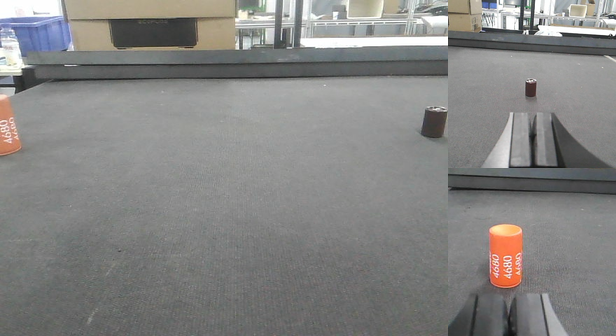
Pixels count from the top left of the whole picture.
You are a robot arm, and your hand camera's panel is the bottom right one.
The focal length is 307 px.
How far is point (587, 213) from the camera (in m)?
0.747
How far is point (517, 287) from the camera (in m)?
0.429
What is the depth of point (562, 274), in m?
0.466
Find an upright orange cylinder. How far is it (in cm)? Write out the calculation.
Position in the image: (505, 256)
Edges: (505, 224), (505, 287)
Size in the image = 287 - 224 = 63 px
Actual size ≈ 8.8 cm
Depth = focal length · actual size / size in the image = 307 · 8.8 / 63 = 42.9 cm
